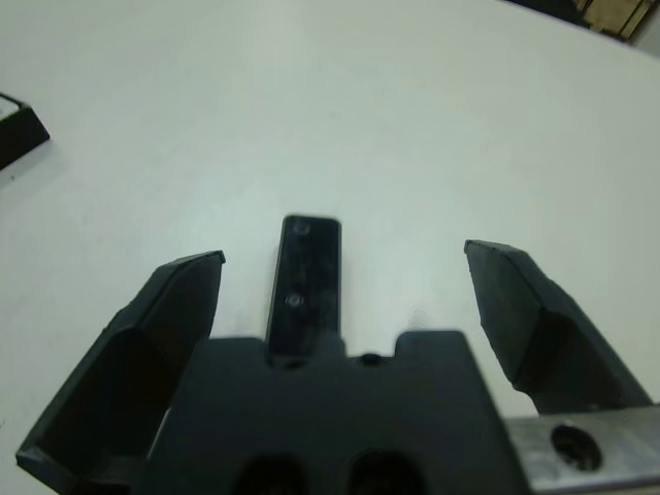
[request] please estimate depth for the spot at (285, 15)
[reply] 31.0 cm
[request] What's the range from the camera to the spot at (170, 51)?
[reply] 24.8 cm
[request] Compute the norm of the vector from the spot at (98, 29) to the spot at (285, 15).
[reply] 17.0 cm
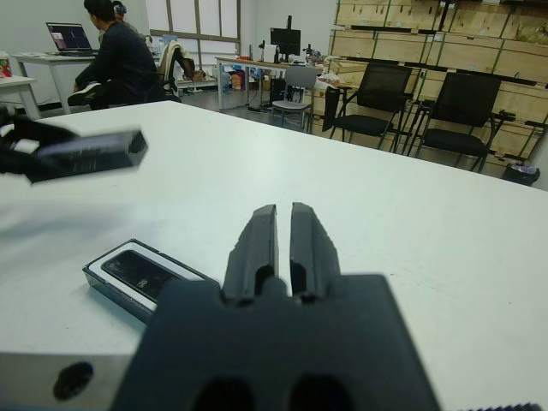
[request] please estimate depth for the spot at (486, 22)
[reply] 221.6 cm
[request] What's the range from the camera to the spot at (186, 127)?
[reply] 64.6 cm
[request] Compute the norm of the vector from the spot at (420, 193) to the spot at (522, 239).
[reply] 14.7 cm
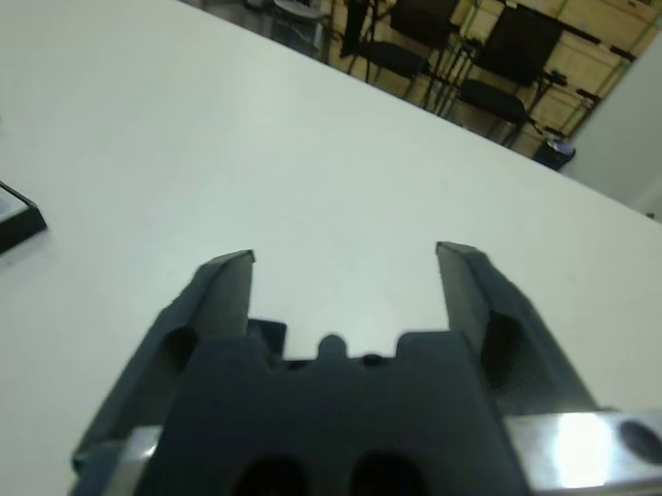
[request] please estimate depth for the spot at (278, 306)
[reply] 21.8 cm
[request] What's the range from the camera to the spot at (307, 90)?
[reply] 48.6 cm
[request] Compute the norm of the vector from the spot at (472, 22) to the spot at (278, 306).
[reply] 299.0 cm
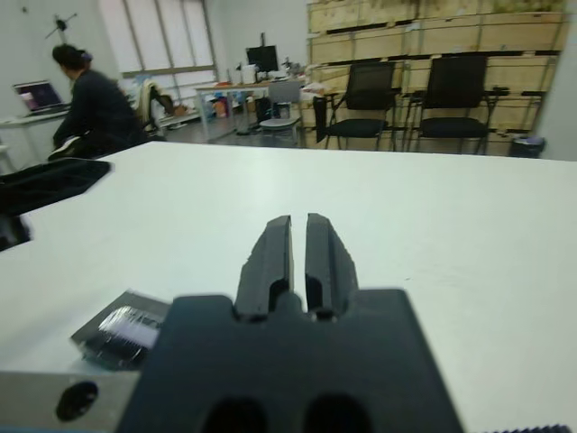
[request] please estimate depth for the spot at (501, 275)
[reply] 25.6 cm
[request] What's the range from the camera to the spot at (189, 245)?
[reply] 34.5 cm
[request] Compute the norm of the vector from the spot at (157, 320) to the spot at (84, 23).
[reply] 460.1 cm
